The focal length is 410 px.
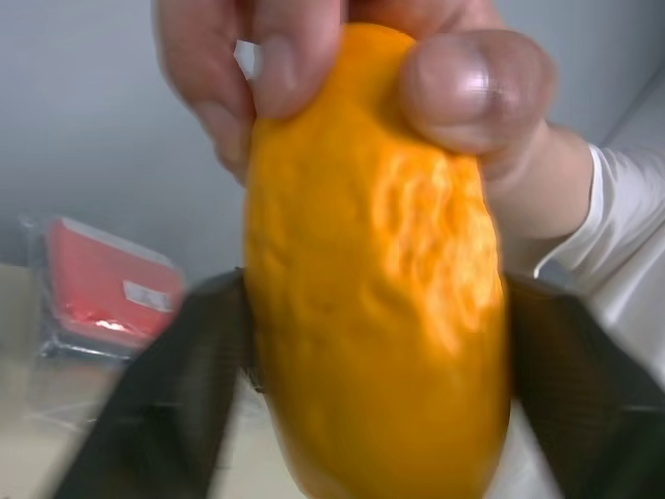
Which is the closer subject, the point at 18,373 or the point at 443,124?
the point at 443,124

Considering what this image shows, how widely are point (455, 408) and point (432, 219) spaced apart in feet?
0.107

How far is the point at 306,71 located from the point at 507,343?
66 mm

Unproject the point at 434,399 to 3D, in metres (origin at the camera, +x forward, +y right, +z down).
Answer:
(0.068, 0.017, 0.025)

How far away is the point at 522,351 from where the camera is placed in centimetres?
7.9

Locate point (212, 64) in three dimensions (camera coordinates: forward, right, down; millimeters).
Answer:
(98, -29, -45)

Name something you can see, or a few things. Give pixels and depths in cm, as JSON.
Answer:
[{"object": "fruit", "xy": [379, 282], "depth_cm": 6.9}]

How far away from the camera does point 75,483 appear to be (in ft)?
0.176

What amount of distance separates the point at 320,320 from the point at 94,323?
388 mm

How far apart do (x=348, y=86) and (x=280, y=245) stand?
0.110 ft

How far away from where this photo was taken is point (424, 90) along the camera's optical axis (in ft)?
0.237

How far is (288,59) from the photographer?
0.263ft

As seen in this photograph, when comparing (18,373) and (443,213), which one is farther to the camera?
(18,373)

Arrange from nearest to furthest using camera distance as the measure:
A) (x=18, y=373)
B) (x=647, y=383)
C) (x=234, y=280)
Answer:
(x=647, y=383) < (x=234, y=280) < (x=18, y=373)

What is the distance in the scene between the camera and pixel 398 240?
0.229 ft

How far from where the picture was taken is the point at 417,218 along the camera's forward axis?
0.234 feet

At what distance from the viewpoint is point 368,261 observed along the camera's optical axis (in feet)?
0.227

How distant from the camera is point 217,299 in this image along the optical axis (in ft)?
0.252
